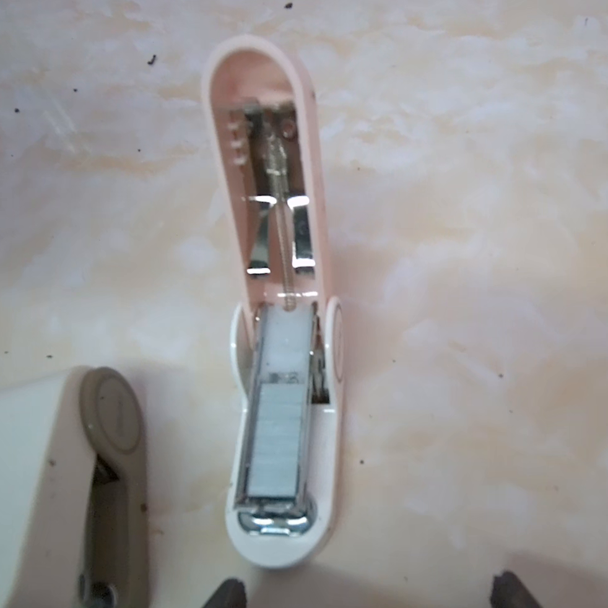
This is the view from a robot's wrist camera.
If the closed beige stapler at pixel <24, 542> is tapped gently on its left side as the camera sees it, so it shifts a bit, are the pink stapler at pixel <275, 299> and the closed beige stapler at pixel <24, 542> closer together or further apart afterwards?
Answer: closer together
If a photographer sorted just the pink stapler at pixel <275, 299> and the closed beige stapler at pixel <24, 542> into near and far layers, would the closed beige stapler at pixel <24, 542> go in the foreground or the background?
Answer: the foreground
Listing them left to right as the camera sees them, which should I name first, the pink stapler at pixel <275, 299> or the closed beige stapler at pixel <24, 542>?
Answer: the closed beige stapler
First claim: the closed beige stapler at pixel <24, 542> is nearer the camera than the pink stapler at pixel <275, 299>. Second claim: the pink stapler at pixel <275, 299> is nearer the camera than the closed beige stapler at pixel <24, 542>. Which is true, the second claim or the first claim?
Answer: the first claim
